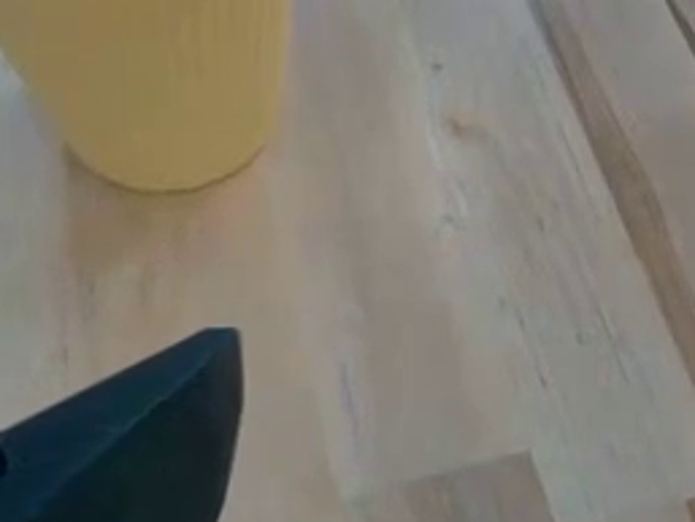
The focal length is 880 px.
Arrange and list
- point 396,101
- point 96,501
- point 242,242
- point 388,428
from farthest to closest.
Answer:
1. point 396,101
2. point 242,242
3. point 388,428
4. point 96,501

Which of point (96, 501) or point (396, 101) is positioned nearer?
point (96, 501)

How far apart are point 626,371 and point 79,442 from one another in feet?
0.51

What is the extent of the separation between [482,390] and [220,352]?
0.375ft

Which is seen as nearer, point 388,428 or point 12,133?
point 388,428

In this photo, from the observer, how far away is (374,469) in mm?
195

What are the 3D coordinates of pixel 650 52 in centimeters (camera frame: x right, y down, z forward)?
(9.0, -6.2, 25.1)

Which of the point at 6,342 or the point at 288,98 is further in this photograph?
the point at 288,98

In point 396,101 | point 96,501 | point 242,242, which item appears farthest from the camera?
point 396,101

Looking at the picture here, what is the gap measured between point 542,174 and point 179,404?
0.16 metres

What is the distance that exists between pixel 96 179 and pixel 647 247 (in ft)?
0.46

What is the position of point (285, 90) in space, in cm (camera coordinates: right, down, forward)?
(-1.6, -4.6, 24.0)

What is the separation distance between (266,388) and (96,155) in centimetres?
6.8

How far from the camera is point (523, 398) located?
203mm

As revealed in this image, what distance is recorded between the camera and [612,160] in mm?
233

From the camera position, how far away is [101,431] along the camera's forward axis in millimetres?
79

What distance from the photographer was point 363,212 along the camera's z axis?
0.735 feet

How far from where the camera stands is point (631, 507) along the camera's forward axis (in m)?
0.19

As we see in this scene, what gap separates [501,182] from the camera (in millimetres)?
229

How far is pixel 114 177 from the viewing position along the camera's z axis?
223 millimetres

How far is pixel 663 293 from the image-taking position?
0.706 feet

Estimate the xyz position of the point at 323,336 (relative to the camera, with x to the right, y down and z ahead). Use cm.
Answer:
(-0.5, 1.7, 20.9)

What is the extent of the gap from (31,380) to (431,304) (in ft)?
0.30
